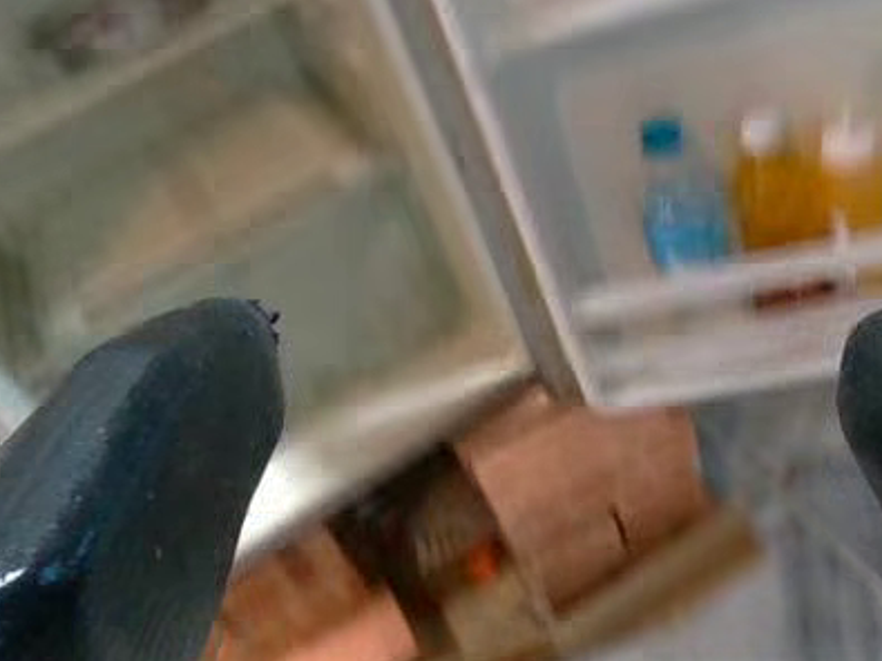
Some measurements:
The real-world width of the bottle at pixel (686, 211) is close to 5.4 cm.
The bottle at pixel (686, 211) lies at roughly 66.5 cm from the camera.
